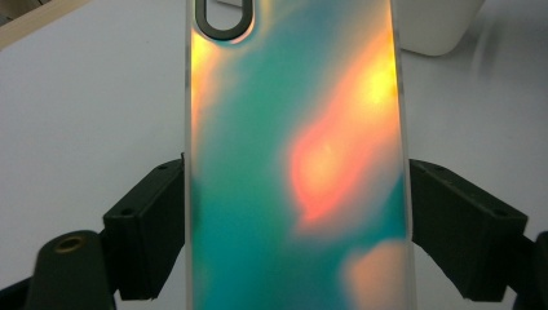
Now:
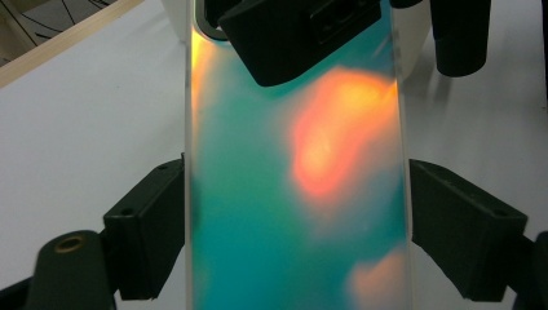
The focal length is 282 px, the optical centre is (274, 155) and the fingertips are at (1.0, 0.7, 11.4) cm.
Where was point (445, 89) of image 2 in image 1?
[489, 62]
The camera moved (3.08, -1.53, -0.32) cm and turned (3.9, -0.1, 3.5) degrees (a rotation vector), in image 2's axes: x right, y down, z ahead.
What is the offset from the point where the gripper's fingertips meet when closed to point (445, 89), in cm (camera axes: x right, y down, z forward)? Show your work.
In image 1: (489, 62)
Lens distortion: small
Without the rotation = (489, 62) rotated by (-3.9, 0.1, -3.5) degrees = (480, 70)
Disparity in x = 480 − 445 = 35 px
Pixels from centre = 480 − 274 = 206 px
Depth = (focal length × move right − pixels from centre × move ahead) / disparity = (282 × 3.08 − 206 × (-0.32)) / 35 = (868.56 − (-65.92)) / 35 = 934.48 / 35 = 26.7 cm
Right of the camera ≈ 16.4 cm
Down from the camera ≈ -6.3 cm
Offset = (right, down, depth) − fingertips = (16.4, -6.3, 26.7) − (1.0, 0.7, 11.4) = (15.4, -7.0, 15.3) cm
Would the fingertips close on that exact spot? no
